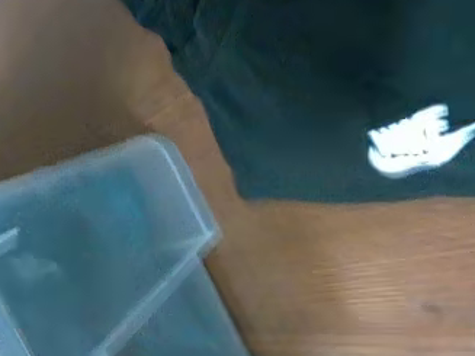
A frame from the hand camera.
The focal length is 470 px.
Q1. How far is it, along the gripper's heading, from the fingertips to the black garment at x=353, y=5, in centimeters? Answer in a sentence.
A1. The axial distance from the jaws to the black garment at x=353, y=5 is 7.9 cm.

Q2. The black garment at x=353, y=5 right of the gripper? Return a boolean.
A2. true

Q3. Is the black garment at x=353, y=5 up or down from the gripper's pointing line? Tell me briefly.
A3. Move up.

